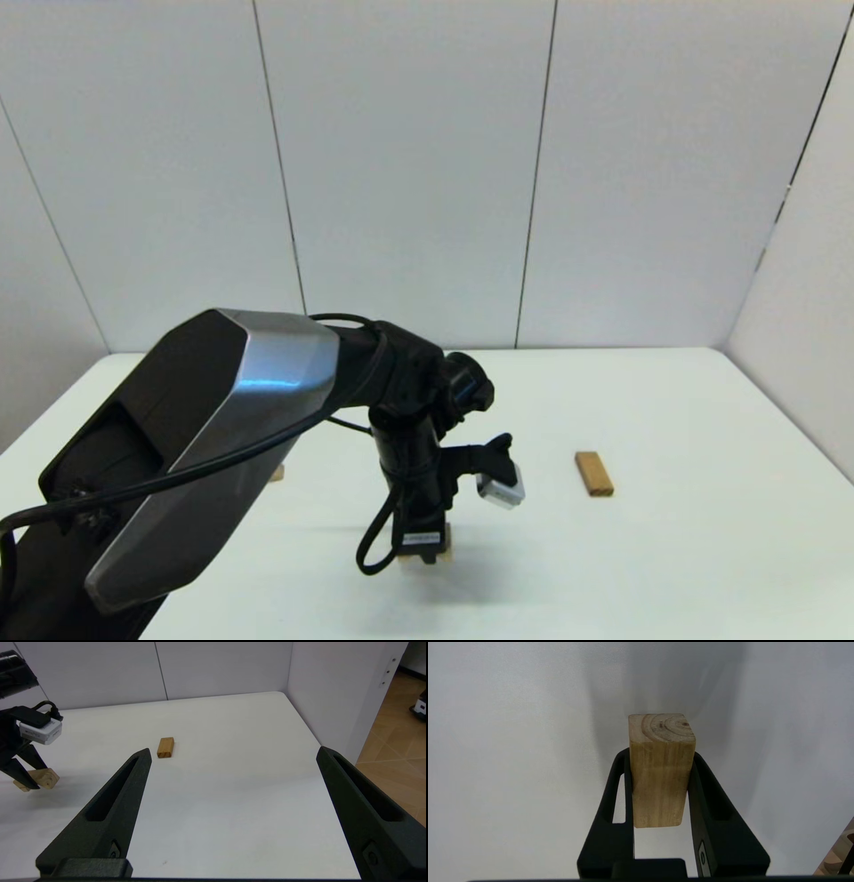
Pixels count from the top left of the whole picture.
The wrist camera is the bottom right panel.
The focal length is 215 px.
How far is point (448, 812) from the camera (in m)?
0.172
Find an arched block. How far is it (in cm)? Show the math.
Position in the image: (661, 768)
Edge pixels: (631, 771), (691, 769)
Span in the image = √((691 - 631)² + (771 - 769)²) = 60 px
True span ≈ 2.8 cm
Distance = focal length × true span / span in the image = 215 × 2.8 / 60 = 10.0 cm
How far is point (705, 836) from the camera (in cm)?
7.3
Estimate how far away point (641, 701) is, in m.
0.126
